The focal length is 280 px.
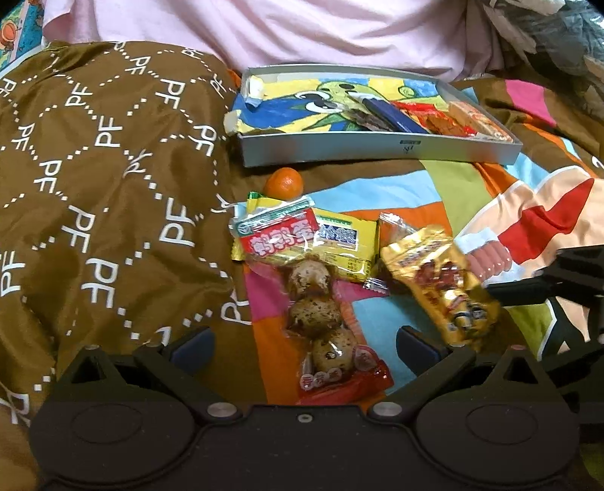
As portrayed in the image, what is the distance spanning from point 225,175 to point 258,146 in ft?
0.137

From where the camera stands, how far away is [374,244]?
0.691 feet

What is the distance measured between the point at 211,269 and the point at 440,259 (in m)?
0.157

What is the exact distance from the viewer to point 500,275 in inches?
8.38

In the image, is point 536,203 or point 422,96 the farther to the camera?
point 422,96

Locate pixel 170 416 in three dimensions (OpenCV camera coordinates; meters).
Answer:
(-0.030, 0.035, 0.051)

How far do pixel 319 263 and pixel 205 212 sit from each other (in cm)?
10.5

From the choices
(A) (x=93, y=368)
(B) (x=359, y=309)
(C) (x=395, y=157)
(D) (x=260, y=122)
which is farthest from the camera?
(D) (x=260, y=122)

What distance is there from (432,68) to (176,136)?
1.617 ft

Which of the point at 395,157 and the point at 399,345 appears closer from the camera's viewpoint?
the point at 399,345

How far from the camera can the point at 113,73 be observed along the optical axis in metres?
0.200

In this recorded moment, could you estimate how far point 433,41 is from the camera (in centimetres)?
40.8

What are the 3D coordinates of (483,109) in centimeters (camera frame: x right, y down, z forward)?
(27.1, -22.9, 32.0)

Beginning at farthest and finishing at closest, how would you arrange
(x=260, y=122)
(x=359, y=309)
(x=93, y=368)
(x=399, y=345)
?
(x=260, y=122), (x=359, y=309), (x=399, y=345), (x=93, y=368)

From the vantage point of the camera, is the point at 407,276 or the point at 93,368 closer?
the point at 93,368

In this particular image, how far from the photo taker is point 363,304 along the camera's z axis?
0.193m

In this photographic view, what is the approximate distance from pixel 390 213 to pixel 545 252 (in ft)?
0.608

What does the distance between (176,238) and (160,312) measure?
51 mm

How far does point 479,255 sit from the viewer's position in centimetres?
21.7

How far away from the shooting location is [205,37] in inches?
12.68

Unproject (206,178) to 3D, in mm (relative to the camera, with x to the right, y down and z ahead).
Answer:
(-83, -69, 220)

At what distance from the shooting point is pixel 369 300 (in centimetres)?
19.5

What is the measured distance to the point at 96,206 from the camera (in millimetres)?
175
